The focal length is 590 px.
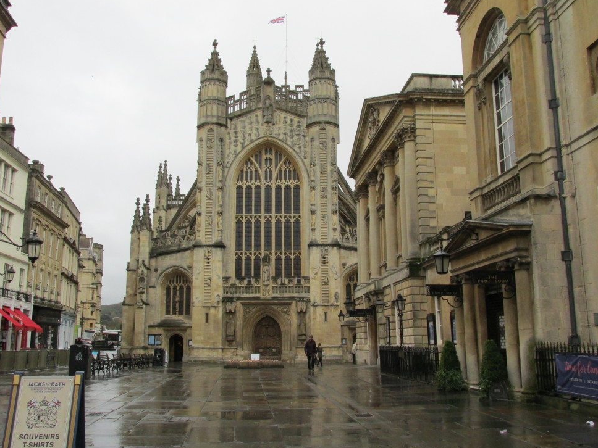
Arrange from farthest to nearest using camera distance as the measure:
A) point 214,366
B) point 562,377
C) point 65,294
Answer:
point 65,294 → point 214,366 → point 562,377

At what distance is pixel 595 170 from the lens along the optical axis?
12158mm

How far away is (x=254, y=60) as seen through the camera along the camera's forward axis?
63297 mm

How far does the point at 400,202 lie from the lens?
84.3ft

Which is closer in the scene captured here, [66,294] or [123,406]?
[123,406]

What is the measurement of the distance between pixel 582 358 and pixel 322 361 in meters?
31.9

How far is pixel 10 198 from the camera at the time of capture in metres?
33.5

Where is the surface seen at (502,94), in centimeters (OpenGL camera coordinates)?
(553, 352, -1617)

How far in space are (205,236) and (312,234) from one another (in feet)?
27.2

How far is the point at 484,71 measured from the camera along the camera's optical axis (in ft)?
54.5

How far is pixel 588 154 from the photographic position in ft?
40.7

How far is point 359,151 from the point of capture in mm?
32380

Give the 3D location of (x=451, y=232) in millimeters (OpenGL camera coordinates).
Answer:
(4854, -284, -18880)

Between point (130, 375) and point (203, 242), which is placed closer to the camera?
point (130, 375)

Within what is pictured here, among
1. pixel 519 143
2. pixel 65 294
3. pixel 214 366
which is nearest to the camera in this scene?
pixel 519 143

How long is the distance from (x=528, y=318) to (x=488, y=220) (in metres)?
2.74

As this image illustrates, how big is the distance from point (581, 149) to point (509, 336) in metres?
4.46

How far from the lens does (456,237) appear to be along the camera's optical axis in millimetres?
15740

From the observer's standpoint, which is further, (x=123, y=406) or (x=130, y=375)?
(x=130, y=375)

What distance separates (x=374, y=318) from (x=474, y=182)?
13.5 metres

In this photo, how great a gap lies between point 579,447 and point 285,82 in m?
64.0

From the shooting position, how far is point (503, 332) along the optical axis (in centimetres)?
1647

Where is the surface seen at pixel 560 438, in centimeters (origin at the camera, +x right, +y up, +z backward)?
(374, -307, -852)
